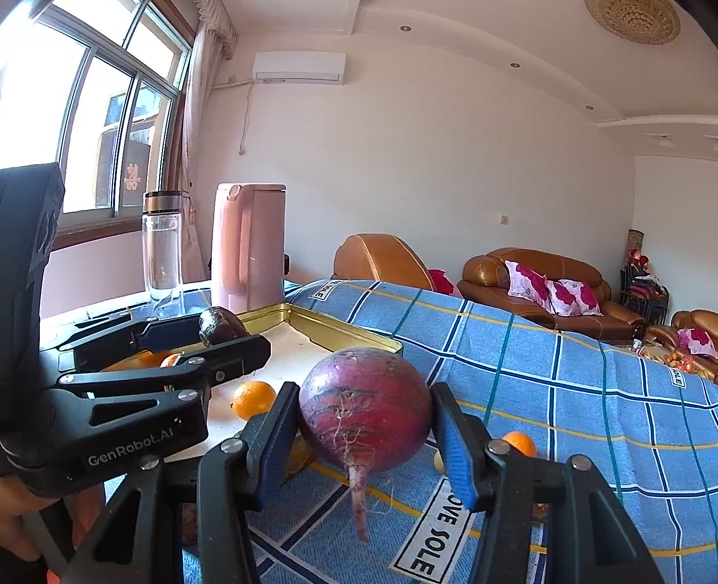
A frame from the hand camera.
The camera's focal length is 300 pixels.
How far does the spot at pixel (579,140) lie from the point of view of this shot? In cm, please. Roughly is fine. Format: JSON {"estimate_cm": 248}
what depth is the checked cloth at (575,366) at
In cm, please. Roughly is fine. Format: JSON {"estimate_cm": 30}
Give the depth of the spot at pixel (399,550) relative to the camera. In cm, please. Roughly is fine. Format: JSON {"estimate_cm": 13}
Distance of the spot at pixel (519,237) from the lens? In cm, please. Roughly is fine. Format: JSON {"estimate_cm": 270}
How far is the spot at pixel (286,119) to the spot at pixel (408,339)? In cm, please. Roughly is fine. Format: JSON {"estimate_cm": 249}
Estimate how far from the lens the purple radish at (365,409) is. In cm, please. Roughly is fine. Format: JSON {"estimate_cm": 9}
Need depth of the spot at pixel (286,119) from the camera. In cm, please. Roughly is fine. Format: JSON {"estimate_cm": 220}
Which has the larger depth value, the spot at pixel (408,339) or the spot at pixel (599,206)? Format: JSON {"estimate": "spot at pixel (599,206)"}
